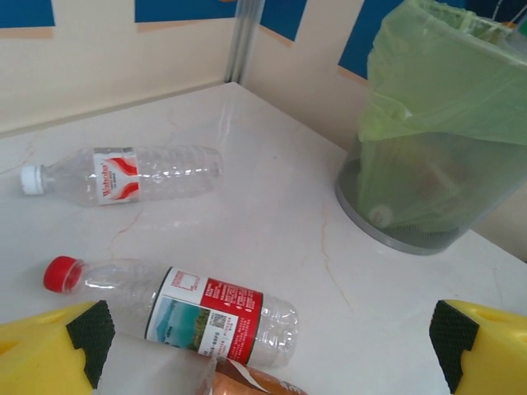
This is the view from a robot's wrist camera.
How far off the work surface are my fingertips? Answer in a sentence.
The tips are 23.1 centimeters up.

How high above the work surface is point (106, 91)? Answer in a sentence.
Its height is 1.7 centimeters.

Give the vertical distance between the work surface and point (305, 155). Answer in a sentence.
It's 0.0 centimeters up.

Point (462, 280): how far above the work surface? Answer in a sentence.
Its height is 0.0 centimeters.

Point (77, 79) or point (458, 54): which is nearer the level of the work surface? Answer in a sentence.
Point (77, 79) is lower.

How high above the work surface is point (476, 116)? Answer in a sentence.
It's 21.9 centimeters up.

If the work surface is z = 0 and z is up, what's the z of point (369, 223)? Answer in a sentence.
Its height is 1.8 centimeters.

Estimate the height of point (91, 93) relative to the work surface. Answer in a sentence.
It's 1.9 centimeters up.

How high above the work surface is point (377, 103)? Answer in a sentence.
It's 17.3 centimeters up.

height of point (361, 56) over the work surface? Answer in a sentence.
Its height is 15.9 centimeters.

